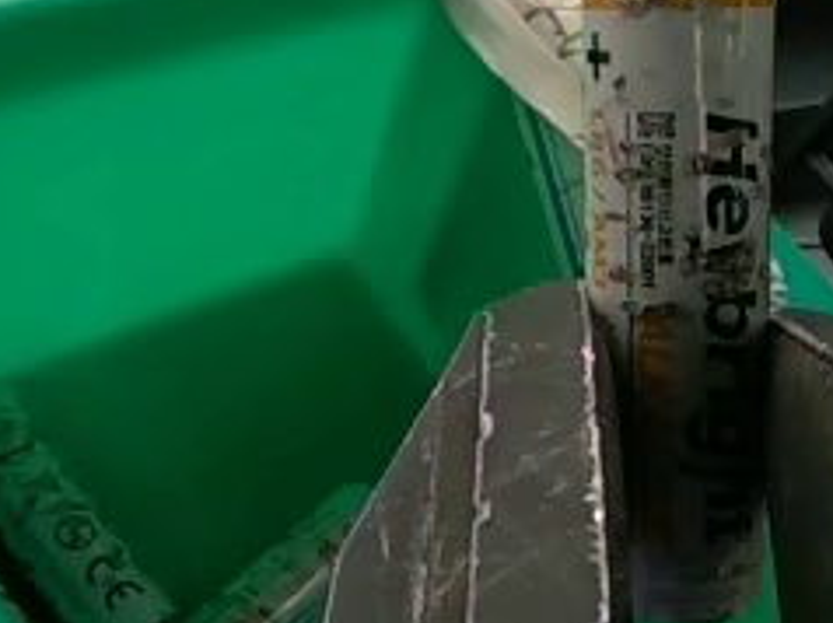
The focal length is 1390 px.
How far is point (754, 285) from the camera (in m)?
0.097
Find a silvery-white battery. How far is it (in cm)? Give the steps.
Pixel: (677, 43)
Edge pixels: (591, 293), (769, 297)
Size in pixels = sqrt((769 - 591)**2 + (297 - 293)**2) = 178 px
Physical size ~ 1.3 cm
Depth = focal length * physical size / size in pixels = 1390 * 1.3 / 178 = 10.2 cm
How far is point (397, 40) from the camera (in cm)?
24.4
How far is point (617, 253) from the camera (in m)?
0.096
